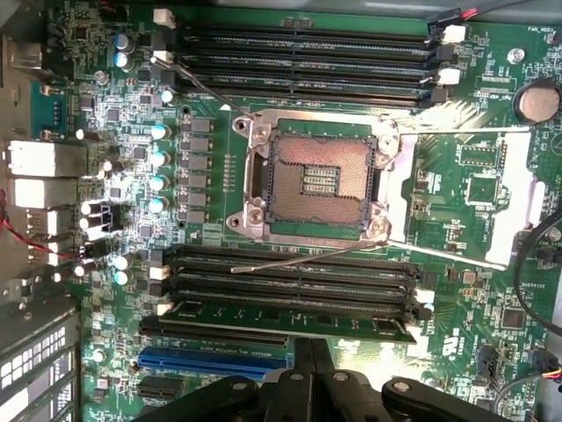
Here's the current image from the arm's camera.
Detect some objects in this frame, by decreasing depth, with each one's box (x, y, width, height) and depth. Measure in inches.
- blue PCIe slot: [138, 346, 149, 35]; 8.2 in
- black PCIe slot: [139, 316, 150, 32]; 8.1 in
- black PCIe slot: [181, 258, 235, 33]; 8.1 in
- cylindrical capacitor: [83, 239, 27, 20]; 8.1 in
- black PCIe slot: [166, 244, 253, 33]; 8.1 in
- cylindrical capacitor: [113, 270, 20, 16]; 8.0 in
- cylindrical capacitor: [112, 253, 22, 18]; 8.0 in
- cylindrical capacitor: [74, 261, 23, 16]; 7.9 in
- cylindrical capacitor: [148, 197, 21, 17]; 7.8 in
- cylindrical capacitor: [79, 214, 30, 16]; 7.8 in
- cylindrical capacitor: [93, 69, 17, 17]; 7.7 in
- cylindrical capacitor: [149, 175, 21, 17]; 7.7 in
- cylindrical capacitor: [150, 151, 21, 16]; 7.7 in
- green computer motherboard: [48, 1, 514, 421]; 7.6 in
- cylindrical capacitor: [151, 125, 21, 16]; 7.6 in
- cylindrical capacitor: [76, 129, 24, 13]; 7.5 in
- cylindrical capacitor: [161, 90, 17, 16]; 7.5 in
- cylindrical capacitor: [114, 52, 21, 21]; 7.4 in
- black cable: [514, 208, 48, 129]; 7.4 in
- cylindrical capacitor: [113, 33, 22, 22]; 7.4 in

